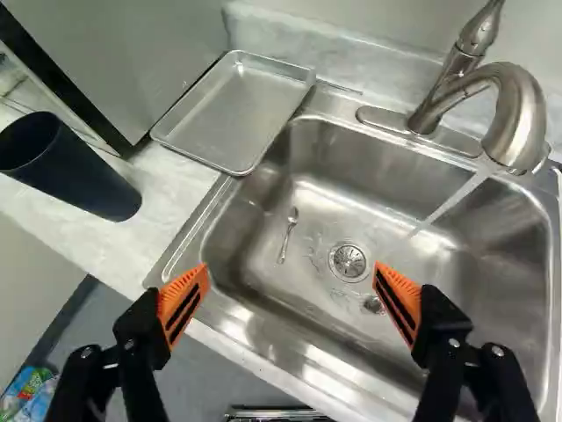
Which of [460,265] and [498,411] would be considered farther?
[460,265]

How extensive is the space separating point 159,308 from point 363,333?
0.482 m

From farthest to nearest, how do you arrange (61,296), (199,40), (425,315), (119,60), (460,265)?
(61,296) > (460,265) > (199,40) > (119,60) > (425,315)

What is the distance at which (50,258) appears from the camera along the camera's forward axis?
913 mm

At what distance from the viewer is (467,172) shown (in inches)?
16.04

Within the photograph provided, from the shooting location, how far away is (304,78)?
0.495m

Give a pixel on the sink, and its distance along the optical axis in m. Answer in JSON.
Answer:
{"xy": [334, 202], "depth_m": 0.597}

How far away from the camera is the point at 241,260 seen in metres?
0.511

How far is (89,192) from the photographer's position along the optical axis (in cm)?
28.8

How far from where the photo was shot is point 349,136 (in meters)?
0.464

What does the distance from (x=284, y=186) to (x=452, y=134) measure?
15.48 inches

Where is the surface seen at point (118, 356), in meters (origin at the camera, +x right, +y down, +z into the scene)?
(-0.082, 0.065, 0.099)

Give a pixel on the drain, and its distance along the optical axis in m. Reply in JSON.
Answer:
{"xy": [350, 262], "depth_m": 0.554}

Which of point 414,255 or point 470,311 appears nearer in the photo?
point 470,311

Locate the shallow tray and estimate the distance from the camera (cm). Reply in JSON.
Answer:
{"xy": [230, 115], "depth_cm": 46.2}

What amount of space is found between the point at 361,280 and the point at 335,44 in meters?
0.543

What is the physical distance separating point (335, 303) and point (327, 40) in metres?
0.592

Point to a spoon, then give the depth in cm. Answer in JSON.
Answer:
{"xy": [289, 236], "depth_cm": 57.5}

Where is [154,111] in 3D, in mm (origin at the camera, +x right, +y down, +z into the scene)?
(-260, -211, 402)

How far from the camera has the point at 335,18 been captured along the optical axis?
0.423 m

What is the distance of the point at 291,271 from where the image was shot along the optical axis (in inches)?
21.41
